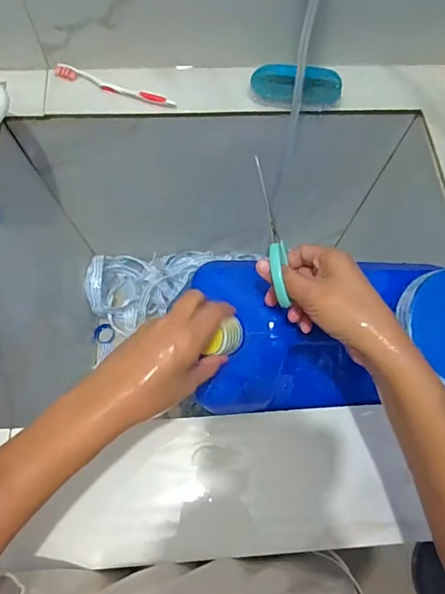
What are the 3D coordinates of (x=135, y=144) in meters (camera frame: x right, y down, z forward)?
(-0.139, -0.243, 0.688)

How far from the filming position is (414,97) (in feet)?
2.085

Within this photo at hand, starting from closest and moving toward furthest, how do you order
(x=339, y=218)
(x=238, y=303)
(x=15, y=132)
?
(x=238, y=303)
(x=15, y=132)
(x=339, y=218)

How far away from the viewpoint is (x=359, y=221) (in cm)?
84.0

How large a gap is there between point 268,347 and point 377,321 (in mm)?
106

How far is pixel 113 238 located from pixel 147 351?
0.607 m

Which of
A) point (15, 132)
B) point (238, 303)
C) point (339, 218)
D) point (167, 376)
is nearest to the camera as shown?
point (167, 376)

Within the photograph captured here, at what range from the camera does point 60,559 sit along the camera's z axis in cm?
39.5

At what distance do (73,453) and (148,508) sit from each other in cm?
15.3

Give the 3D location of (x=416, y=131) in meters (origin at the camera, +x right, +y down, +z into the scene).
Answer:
(0.290, -0.248, 0.646)

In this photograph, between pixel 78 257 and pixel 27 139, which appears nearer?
pixel 27 139

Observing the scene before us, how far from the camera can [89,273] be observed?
84.9 cm

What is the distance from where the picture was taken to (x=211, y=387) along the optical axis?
0.417m

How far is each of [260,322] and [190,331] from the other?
9.2 cm

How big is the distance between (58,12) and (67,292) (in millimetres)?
479

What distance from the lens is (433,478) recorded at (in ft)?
0.984

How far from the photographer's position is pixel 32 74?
0.622m

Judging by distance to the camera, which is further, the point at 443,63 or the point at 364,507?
the point at 443,63

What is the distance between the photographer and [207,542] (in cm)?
41.0

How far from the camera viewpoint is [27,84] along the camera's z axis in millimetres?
617

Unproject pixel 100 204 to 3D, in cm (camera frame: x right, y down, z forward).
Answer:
(-22.5, -17.1, 80.1)

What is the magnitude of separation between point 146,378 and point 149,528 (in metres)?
0.183

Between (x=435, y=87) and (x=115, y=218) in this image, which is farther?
(x=115, y=218)
